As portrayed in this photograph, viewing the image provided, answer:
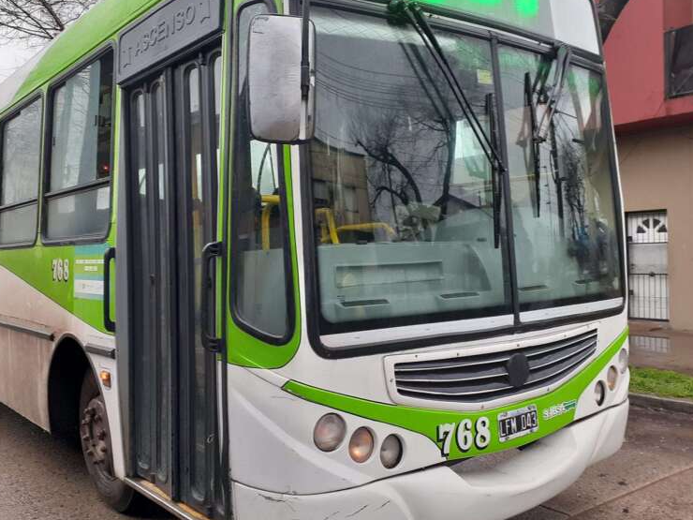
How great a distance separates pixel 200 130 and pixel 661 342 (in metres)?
9.69

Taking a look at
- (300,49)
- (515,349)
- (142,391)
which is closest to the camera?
(300,49)

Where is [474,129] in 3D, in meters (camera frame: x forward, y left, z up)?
(3.39, -0.59, 0.60)

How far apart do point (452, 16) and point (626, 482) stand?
3.40m

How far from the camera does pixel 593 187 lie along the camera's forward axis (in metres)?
4.07

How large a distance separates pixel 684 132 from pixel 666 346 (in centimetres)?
376

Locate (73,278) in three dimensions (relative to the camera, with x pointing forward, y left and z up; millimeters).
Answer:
(4575, 1706, -117)

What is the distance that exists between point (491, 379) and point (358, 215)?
0.95m

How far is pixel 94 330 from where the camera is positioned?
429cm

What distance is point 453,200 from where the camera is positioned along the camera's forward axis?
3336 millimetres

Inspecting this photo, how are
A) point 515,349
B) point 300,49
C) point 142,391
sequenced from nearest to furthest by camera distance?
point 300,49 < point 515,349 < point 142,391

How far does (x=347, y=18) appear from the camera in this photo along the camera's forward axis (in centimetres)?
307

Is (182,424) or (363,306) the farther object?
(182,424)

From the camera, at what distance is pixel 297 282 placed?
285cm

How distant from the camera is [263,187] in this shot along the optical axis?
2.97 m

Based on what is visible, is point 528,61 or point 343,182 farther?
point 528,61

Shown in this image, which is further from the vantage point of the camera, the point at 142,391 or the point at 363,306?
the point at 142,391

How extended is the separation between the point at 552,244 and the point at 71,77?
3283 mm

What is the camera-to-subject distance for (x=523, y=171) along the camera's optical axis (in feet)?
11.9

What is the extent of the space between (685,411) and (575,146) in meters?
4.26

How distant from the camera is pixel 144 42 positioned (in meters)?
3.89

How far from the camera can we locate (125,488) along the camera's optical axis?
172 inches

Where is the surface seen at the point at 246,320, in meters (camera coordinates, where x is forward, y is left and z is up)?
(2.97, 0.40, -0.25)
